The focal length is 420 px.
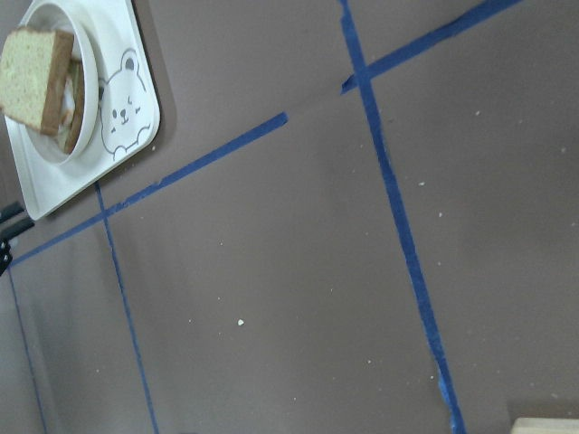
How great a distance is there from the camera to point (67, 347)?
666mm

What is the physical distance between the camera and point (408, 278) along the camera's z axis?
294 mm

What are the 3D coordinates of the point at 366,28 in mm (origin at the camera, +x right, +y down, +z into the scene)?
(53, -130, 291)

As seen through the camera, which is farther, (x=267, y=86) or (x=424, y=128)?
(x=267, y=86)

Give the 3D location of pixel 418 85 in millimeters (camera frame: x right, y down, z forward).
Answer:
(84, -85, 274)

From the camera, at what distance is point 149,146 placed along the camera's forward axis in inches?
18.31

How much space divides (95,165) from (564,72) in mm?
508

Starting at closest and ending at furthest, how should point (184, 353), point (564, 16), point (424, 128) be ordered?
point (564, 16) < point (424, 128) < point (184, 353)

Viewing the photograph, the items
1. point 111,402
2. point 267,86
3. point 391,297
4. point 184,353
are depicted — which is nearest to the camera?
point 391,297

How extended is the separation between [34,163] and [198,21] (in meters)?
0.42

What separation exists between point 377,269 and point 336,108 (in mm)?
124

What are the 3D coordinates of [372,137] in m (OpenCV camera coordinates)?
(0.058, -0.056, 0.298)

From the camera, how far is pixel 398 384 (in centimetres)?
30.8

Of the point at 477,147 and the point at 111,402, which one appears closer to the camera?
the point at 477,147

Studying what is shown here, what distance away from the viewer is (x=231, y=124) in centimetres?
38.4

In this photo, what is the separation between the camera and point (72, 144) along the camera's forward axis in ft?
1.80

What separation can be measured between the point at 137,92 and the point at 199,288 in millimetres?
227

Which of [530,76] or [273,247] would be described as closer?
[530,76]

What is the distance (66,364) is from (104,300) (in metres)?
0.20

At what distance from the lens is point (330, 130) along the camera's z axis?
1.047ft

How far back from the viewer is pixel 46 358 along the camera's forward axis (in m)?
0.72

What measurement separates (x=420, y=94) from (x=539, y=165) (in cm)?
8.5

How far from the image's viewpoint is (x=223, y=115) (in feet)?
1.27
